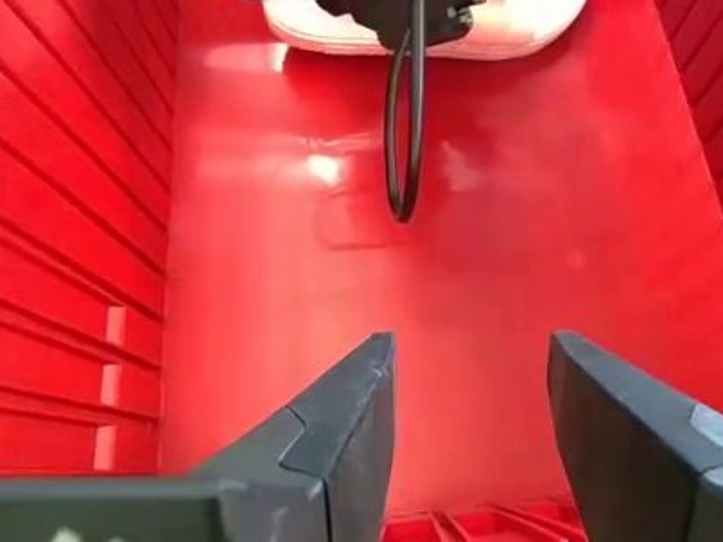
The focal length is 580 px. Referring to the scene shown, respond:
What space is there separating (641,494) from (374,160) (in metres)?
0.278

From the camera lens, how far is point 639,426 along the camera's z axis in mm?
68

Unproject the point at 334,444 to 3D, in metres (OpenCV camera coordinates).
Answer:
(-0.003, 0.019, 0.065)

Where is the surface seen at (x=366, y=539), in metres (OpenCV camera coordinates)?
(0.001, 0.036, 0.078)

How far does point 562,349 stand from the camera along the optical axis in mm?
95

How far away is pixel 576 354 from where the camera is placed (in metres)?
0.090

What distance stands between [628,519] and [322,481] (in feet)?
0.137

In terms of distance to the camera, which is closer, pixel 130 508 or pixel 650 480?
pixel 130 508

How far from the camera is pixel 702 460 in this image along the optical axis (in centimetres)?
5.8

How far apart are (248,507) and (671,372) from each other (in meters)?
0.293

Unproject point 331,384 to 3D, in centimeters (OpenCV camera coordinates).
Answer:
(-0.4, 1.6, 8.2)

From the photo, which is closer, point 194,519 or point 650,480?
point 194,519

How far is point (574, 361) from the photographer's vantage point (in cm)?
8.8

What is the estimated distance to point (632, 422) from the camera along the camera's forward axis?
2.72 inches

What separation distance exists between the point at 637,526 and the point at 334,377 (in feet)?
0.144

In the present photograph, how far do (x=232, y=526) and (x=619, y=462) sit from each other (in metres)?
0.056

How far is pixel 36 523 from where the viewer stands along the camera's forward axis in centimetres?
3.8

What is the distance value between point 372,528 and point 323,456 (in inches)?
1.03

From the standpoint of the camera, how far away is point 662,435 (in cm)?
6.4

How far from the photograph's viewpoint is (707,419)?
67 millimetres
